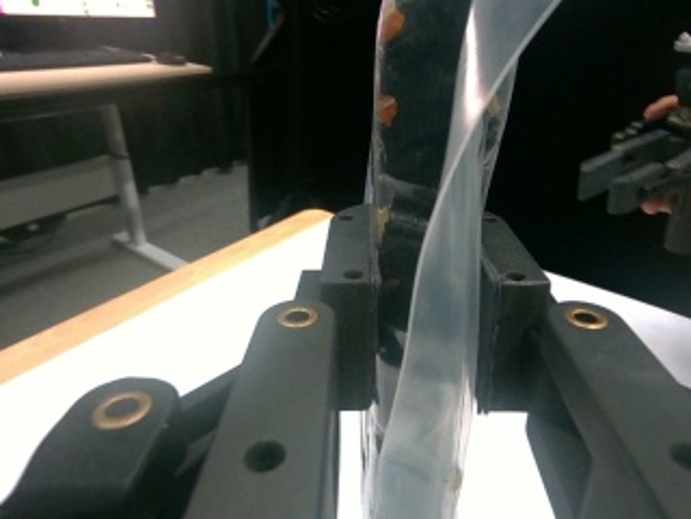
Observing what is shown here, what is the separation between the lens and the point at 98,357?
43.7 centimetres

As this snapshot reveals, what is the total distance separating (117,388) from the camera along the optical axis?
0.065m

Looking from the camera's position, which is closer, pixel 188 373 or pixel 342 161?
pixel 188 373

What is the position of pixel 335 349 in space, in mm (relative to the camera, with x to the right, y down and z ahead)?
(-1, 14, 71)

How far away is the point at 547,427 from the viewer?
0.249 ft

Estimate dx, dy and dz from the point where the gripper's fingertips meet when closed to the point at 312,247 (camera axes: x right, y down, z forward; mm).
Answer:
(-56, -11, 525)

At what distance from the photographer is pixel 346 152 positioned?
5.059ft

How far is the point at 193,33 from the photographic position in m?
2.279

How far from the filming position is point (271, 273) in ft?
1.867

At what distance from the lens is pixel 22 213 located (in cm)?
163.7

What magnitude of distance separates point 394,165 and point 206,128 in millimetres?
2689

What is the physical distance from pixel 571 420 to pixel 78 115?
2.344 m

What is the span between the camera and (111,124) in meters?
1.692

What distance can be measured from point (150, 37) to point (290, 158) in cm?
77.9

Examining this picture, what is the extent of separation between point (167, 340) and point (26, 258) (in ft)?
5.927

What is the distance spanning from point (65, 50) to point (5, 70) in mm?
376

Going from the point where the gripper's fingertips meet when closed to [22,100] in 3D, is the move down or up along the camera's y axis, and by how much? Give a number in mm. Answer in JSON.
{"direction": "up", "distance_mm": 320}

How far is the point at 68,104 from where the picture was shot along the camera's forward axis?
106.9cm

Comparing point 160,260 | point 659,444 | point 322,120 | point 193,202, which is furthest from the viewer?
point 193,202

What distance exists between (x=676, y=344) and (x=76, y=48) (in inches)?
73.11

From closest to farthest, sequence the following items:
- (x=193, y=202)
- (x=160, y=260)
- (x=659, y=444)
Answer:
(x=659, y=444) → (x=160, y=260) → (x=193, y=202)

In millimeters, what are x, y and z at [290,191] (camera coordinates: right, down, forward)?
(-187, -236, 1650)

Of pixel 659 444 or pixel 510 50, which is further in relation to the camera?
pixel 510 50

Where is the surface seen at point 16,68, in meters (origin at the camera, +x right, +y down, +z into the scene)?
(-0.848, -0.495, 1.275)

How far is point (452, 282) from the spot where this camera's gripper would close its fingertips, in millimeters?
31

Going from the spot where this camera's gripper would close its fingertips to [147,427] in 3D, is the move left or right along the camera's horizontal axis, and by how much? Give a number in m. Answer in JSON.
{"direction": "left", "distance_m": 0.037}

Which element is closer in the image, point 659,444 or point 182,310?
point 659,444
